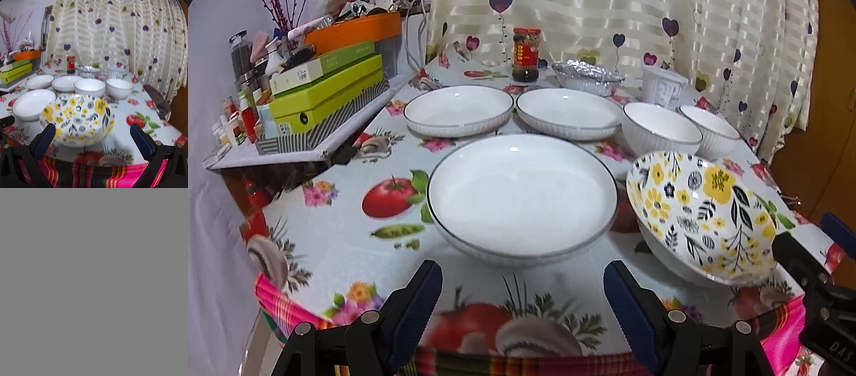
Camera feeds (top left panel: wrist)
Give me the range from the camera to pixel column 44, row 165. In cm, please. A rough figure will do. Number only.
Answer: 11
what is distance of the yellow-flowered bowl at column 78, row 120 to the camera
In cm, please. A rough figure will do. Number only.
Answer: 23
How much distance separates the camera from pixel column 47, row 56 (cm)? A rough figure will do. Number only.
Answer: 65
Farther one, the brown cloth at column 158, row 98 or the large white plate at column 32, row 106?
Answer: brown cloth
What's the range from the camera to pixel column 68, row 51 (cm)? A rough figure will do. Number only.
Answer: 70
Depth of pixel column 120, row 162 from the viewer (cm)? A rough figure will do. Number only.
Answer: 13
